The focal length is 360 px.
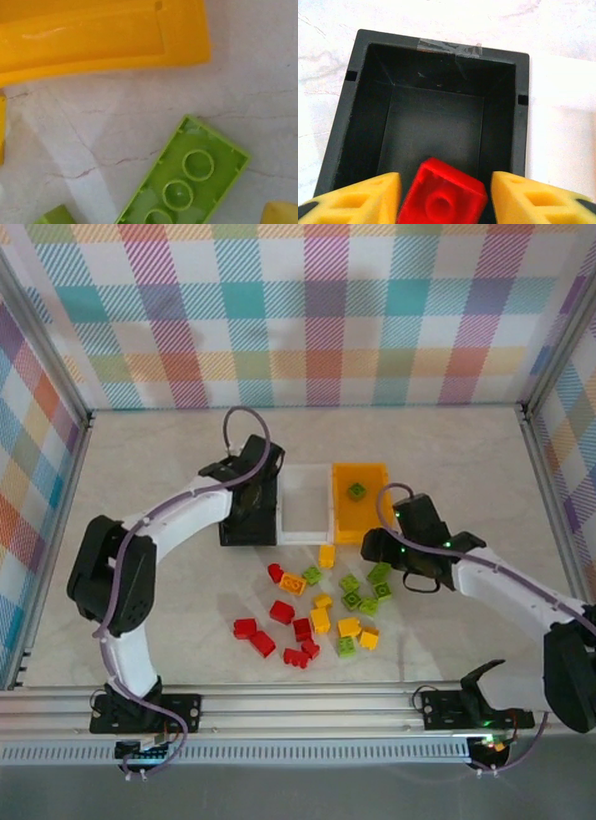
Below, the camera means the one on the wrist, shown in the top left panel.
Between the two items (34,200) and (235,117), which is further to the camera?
(34,200)

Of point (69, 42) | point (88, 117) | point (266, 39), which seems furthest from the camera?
point (88, 117)

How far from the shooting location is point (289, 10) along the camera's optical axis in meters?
0.15

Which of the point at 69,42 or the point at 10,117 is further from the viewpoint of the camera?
the point at 10,117

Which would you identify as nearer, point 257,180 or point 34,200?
point 257,180

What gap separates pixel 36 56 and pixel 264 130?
0.331 feet

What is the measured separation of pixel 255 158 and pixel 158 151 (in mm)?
43

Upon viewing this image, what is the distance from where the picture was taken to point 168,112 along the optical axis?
0.562 feet

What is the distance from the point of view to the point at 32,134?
0.19 meters

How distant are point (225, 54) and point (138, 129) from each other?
2.11 inches

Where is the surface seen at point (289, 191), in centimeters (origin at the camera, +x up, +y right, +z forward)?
(-3.3, 5.8, 15.9)

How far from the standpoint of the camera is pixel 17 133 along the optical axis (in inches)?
7.69

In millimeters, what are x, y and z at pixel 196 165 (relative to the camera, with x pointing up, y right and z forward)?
(-22, 20, 160)

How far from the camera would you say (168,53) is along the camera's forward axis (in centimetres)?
13.0

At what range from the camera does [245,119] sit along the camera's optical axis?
0.532 feet

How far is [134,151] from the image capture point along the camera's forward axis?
17.7cm

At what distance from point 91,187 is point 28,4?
0.10 meters

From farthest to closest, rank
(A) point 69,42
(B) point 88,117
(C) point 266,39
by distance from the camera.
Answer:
1. (B) point 88,117
2. (C) point 266,39
3. (A) point 69,42

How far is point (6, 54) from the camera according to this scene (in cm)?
14.6

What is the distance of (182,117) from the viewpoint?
0.17 metres

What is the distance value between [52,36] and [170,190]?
83 mm

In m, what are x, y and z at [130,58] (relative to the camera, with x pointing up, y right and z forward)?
(0.020, -0.007, 0.134)

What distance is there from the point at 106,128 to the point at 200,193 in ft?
0.18
